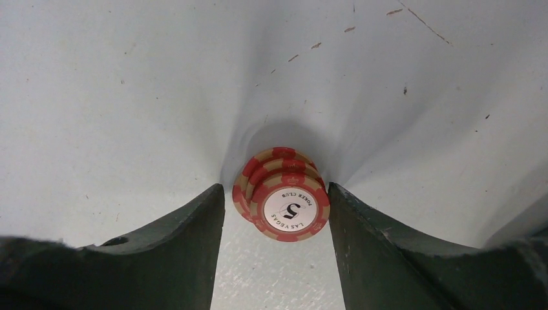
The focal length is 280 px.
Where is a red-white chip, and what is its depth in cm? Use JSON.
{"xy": [290, 206], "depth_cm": 12.8}
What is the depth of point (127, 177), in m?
0.150
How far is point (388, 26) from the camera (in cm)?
11.8
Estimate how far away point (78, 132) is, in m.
0.139
